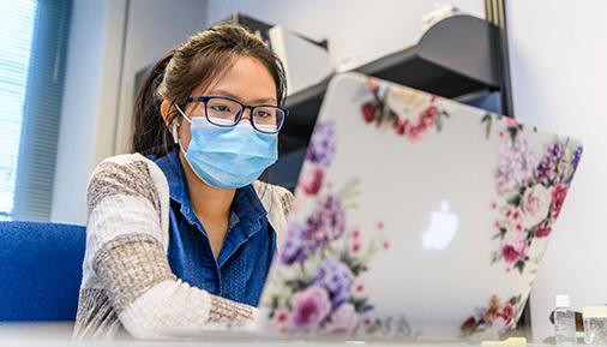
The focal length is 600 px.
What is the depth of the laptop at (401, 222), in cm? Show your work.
Opposite edges: (177, 332), (580, 143)
True size ≈ 31.9 cm
Size in the image = √((580 - 177)² + (332 - 143)²) = 445 px
Depth = focal length × true size / size in the image = 600 × 31.9 / 445 = 43.0 cm
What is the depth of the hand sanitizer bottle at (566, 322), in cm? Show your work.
Opposite edges: (562, 294), (565, 345)
True size ≈ 8.7 cm
Size in the image = √((565 - 562)² + (345 - 294)²) = 51 px
Depth = focal length × true size / size in the image = 600 × 8.7 / 51 = 102.4 cm
